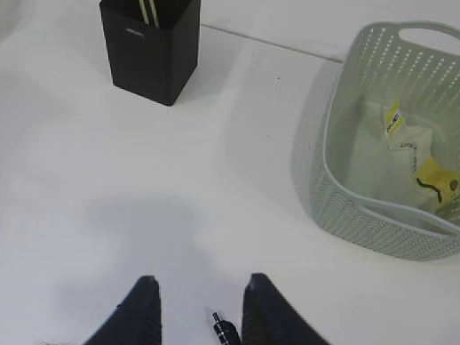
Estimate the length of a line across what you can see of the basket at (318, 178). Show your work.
True span ≈ 22.7 cm
Opposite edges: (397, 22), (397, 257)
Span in pixels = 257 - 22 = 235 px
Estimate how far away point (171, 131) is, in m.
0.460
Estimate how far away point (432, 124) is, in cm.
47.7
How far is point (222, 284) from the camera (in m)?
0.379
